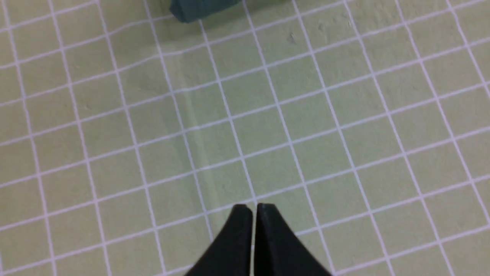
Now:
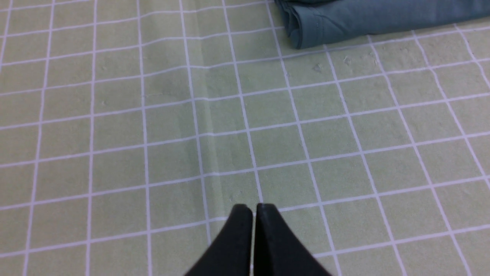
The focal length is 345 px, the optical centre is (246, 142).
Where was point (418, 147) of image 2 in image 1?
[392, 115]
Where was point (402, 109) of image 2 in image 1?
[376, 76]
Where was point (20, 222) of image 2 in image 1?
[40, 233]
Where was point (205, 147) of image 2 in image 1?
[192, 141]
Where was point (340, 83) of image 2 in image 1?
[315, 54]
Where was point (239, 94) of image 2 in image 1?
[216, 80]
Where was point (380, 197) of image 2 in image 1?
[357, 170]
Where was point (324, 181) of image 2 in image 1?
[306, 161]
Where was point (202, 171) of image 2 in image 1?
[194, 167]
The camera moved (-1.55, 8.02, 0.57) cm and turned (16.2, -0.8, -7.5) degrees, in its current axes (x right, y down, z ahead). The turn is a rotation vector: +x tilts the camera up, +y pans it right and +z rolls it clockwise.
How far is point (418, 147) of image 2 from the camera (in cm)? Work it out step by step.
In image 1: (392, 115)
Lens distortion: small
With the camera's turn undone = (392, 115) rotated by (-16.2, 0.8, 7.5) degrees = (397, 234)
Parallax in y = 234 - 147 = 87 px
Pixels from centre = 234 - 142 = 92 px
Depth = (focal length * move down - pixels from centre * move ahead) / parallax = (345 * 8.02 - 92 * 0.57) / 87 = (2766.9 - 52.44) / 87 = 2714.46 / 87 = 31.2 cm
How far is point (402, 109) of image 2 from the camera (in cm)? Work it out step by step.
In image 1: (376, 76)
Lens distortion: small
With the camera's turn undone = (376, 76) rotated by (-16.2, 0.8, 7.5) degrees = (382, 192)
Parallax in y = 192 - 109 = 83 px
Pixels from centre = 192 - 142 = 50 px
Depth = (focal length * move down - pixels from centre * move ahead) / parallax = (345 * 8.02 - 50 * 0.57) / 83 = (2766.9 - 28.5) / 83 = 2738.4 / 83 = 33.0 cm
